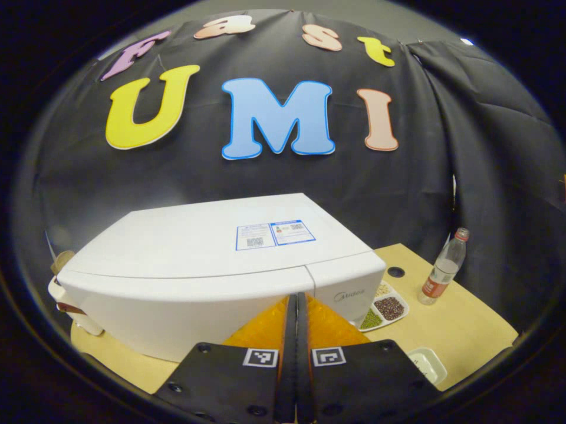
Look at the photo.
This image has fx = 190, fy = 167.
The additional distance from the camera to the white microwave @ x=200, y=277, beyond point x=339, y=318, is 51 millimetres.
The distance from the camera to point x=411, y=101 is 533 millimetres.
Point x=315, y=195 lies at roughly 608 millimetres from the camera.
